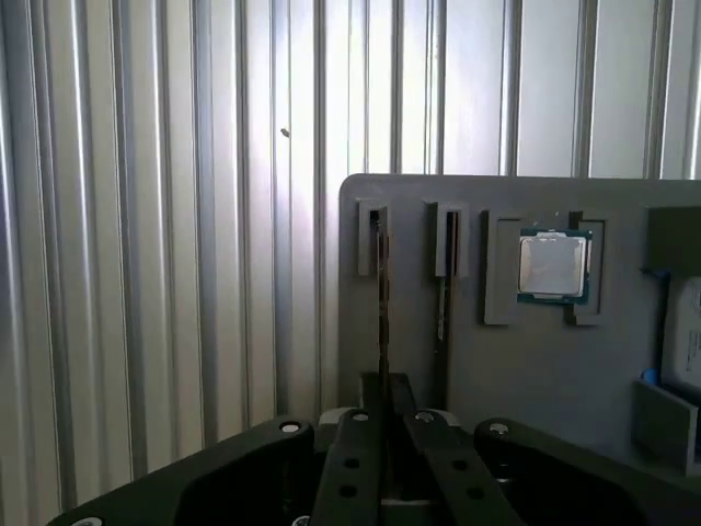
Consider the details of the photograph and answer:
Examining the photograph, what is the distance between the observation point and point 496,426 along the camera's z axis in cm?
11.2

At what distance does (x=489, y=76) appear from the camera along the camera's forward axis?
22.1cm

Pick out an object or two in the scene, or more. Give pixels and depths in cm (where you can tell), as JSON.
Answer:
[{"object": "grey tray", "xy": [526, 384], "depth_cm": 22.9}, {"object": "ram", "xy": [382, 285]}]

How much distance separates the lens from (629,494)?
0.271 feet

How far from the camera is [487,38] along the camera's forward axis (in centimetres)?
22.0

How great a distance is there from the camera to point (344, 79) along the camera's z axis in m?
0.220

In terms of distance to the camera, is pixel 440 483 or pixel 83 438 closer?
pixel 440 483

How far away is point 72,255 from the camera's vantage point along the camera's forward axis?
224 millimetres

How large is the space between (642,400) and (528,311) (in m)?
0.076

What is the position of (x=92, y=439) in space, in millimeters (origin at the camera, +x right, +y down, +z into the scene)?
(-141, 94, 234)

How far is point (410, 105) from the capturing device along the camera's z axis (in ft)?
0.728

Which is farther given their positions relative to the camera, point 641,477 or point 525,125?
point 525,125

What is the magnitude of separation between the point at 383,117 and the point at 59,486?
26.6 centimetres

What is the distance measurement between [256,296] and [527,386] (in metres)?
0.151

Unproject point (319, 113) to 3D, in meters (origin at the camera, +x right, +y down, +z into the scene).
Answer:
(-0.016, -0.079, 0.221)

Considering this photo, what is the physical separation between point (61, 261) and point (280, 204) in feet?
0.390

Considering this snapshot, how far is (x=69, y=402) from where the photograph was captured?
0.760ft
